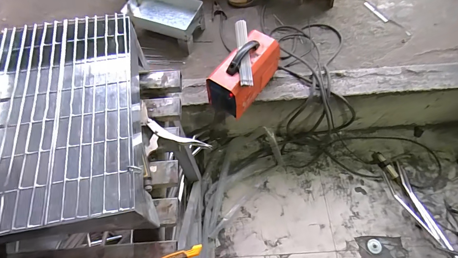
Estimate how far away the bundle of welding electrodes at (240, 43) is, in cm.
102.6
